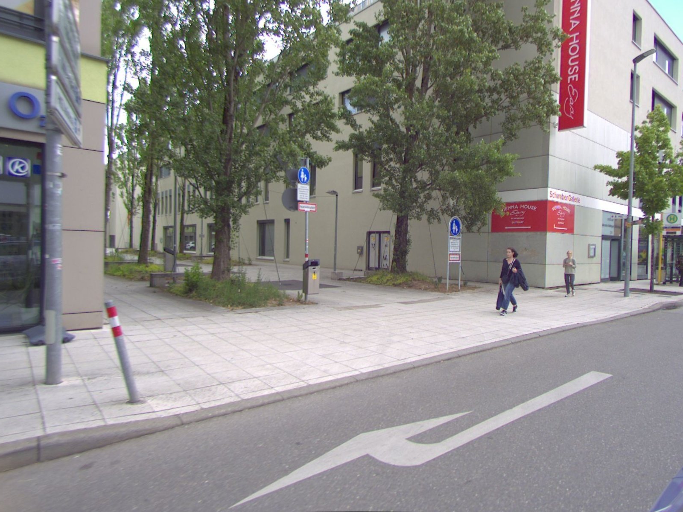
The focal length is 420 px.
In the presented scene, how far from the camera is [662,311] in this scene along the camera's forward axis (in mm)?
11297

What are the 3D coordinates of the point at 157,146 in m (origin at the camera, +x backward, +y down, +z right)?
(-12.90, -3.14, -5.49)

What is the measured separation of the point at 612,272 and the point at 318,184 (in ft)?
58.0

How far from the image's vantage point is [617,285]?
17.3 m

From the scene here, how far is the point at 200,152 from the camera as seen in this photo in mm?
11423

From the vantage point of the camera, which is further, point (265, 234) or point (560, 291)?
point (265, 234)

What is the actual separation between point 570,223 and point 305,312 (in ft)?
43.3

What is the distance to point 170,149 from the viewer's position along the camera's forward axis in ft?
41.8

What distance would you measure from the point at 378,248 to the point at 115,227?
65731 mm

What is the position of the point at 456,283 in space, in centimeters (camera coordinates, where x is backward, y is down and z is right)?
(-1636, 103, 450)

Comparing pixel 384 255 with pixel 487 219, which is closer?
pixel 487 219

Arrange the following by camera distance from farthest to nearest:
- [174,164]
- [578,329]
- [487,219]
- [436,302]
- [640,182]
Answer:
[640,182] > [487,219] > [436,302] > [174,164] > [578,329]

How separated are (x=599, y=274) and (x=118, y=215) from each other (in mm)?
75769

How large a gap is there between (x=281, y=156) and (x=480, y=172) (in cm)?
651

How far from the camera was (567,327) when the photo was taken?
27.6 ft

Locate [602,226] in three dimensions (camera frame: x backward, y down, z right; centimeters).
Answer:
(-1919, -131, 1212)

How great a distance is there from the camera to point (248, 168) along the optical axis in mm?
12302

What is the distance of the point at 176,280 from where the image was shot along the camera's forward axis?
13436 mm

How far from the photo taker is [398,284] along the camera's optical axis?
16.2 meters

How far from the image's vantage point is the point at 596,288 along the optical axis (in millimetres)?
16128

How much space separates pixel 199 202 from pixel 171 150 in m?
2.18

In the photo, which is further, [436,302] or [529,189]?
[529,189]

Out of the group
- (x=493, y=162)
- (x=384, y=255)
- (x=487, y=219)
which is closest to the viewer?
(x=493, y=162)
